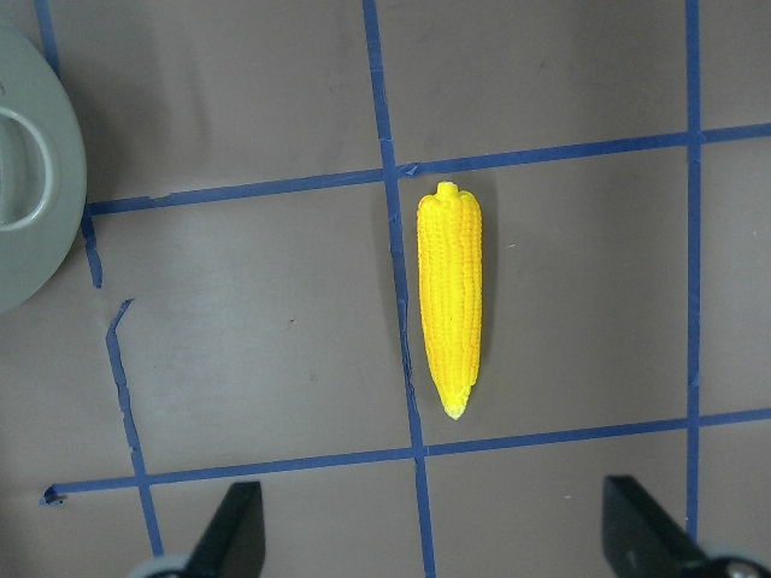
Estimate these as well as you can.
How far forward is the corn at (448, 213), measured from the fingertips along where the gripper points? Round it. Don't use digits.
=> twenty-five centimetres
How should I move — left/right, up/down — so the gripper aims at the corn? Round it. Don't use digits.
=> right three centimetres, up nine centimetres
